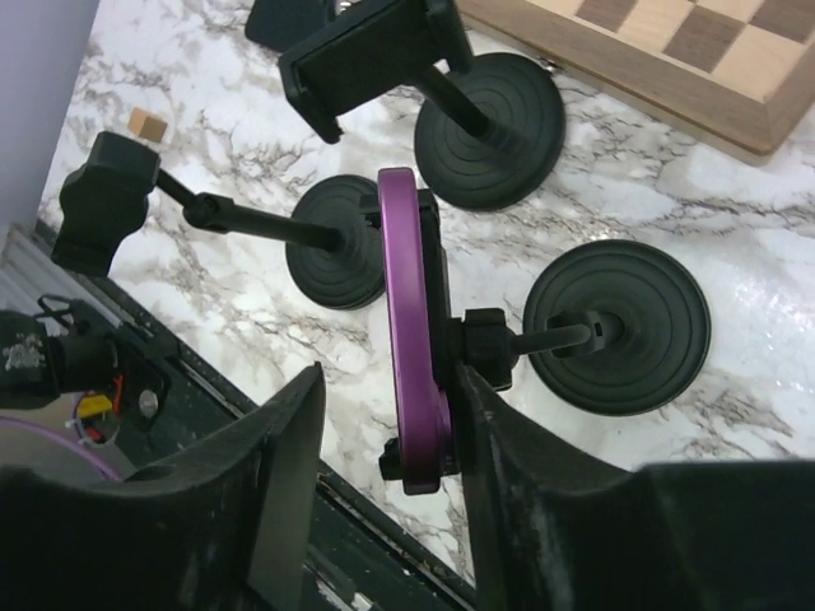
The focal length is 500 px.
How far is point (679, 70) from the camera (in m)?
0.287
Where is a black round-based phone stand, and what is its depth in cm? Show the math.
Location: (624, 279)
Opposite edges: (616, 241), (616, 415)
Span in the image = 415 − 241 = 174 px
Physical span ≈ 10.9 cm
Distance = focal length × physical span / span in the image = 500 × 10.9 / 174 = 31.3 cm
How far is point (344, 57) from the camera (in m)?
0.195
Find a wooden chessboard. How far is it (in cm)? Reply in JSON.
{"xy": [726, 64], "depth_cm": 27.5}
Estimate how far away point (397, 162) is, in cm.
40.0
